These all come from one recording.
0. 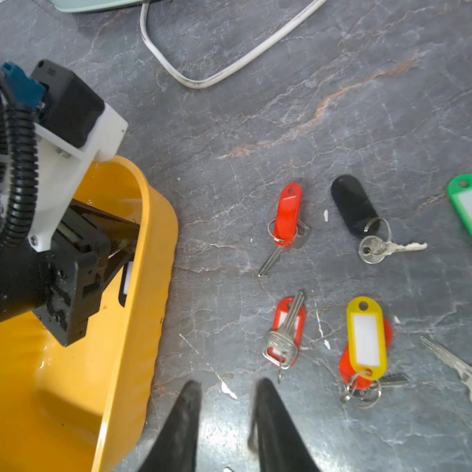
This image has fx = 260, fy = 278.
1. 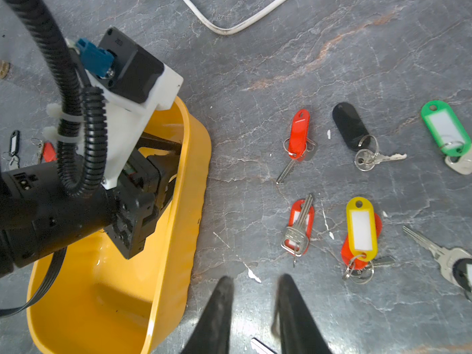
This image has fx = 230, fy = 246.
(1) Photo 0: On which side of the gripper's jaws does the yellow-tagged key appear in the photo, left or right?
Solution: Right
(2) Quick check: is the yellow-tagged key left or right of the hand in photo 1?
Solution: Right
